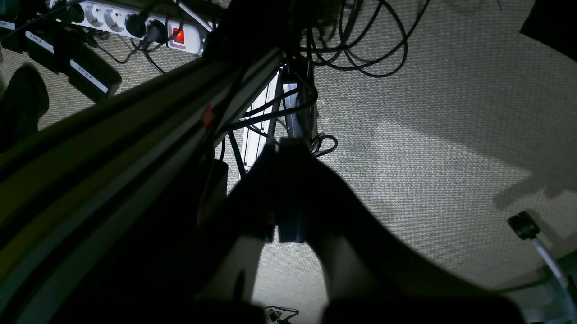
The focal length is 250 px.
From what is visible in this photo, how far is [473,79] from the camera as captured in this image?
0.41m

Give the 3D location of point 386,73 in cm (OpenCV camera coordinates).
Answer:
(16.8, -15.4, 42.4)

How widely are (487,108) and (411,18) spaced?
0.699ft

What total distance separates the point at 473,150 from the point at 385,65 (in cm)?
24.8

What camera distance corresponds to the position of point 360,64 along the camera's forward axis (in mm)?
425

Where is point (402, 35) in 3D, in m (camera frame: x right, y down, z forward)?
(0.180, -0.202, 0.392)

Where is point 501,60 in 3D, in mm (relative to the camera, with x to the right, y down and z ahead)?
(337, -162, 387)

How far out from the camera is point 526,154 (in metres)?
0.47

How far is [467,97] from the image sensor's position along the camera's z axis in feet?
1.40

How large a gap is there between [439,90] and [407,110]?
0.06 meters

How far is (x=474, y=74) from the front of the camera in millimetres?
405

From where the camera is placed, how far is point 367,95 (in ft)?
1.47

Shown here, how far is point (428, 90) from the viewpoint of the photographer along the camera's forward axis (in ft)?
1.41

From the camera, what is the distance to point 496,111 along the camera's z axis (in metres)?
0.43

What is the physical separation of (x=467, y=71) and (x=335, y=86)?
216mm

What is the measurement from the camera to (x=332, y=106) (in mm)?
466

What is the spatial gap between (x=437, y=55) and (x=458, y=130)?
151 mm

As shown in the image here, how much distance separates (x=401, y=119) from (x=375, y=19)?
181 mm
